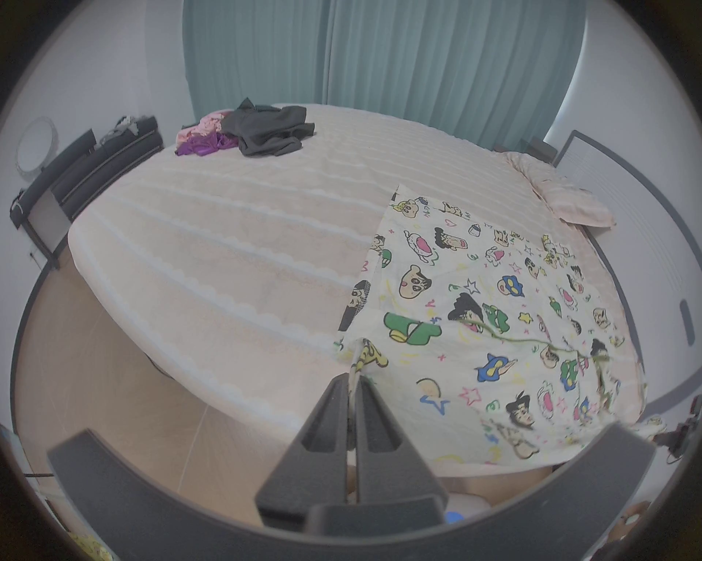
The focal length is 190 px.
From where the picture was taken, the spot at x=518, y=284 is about 24 cm away.
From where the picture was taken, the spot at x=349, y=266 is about 23 cm away.
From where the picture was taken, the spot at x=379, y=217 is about 29 cm away.
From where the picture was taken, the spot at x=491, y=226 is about 31 cm away.
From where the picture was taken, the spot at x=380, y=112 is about 112 cm away.
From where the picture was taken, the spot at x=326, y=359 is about 16 cm away.
